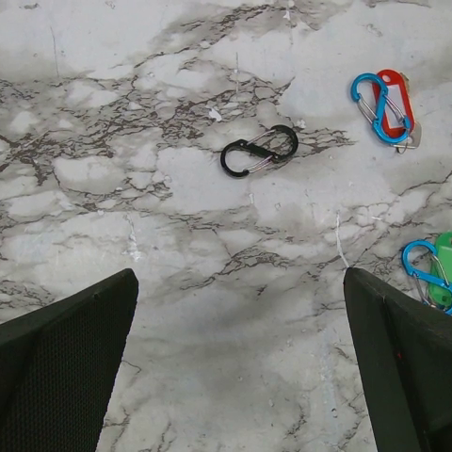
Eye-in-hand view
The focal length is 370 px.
Input: The distance from the gripper fingertips to the red tag is what (inches)? Digits only.
Output: 7.3
Input: Whether the black clip is to the gripper's right. True or false?
Output: true
Input: Please estimate how far the black clip lies ahead of the gripper tips along its pointing axis. (Unit: inches) Digits only.
Output: 3.9
